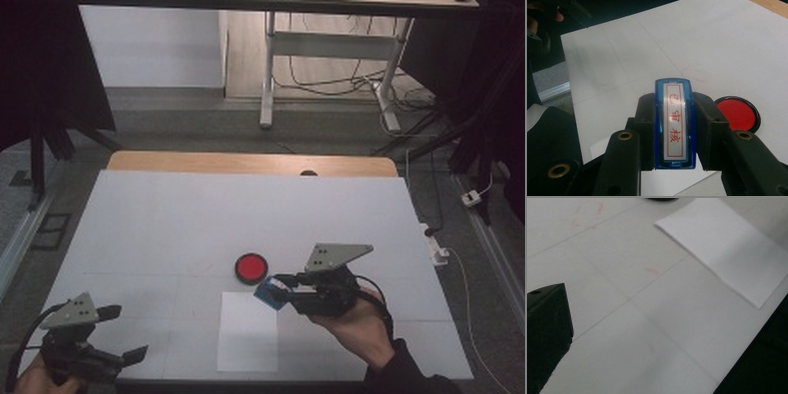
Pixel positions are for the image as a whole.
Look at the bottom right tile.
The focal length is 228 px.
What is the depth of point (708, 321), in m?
0.215
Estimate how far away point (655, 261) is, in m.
0.236
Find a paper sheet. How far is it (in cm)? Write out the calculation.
Location: (726, 244)
Endpoints: (681, 209), (778, 284)
Size in pixels = √((778 − 681)² + (284 − 209)²) = 123 px
Actual size ≈ 14.9 cm
Distance from the camera = focal length × actual size / size in pixels = 228 × 14.9 / 123 = 27.6 cm
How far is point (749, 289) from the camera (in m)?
0.246
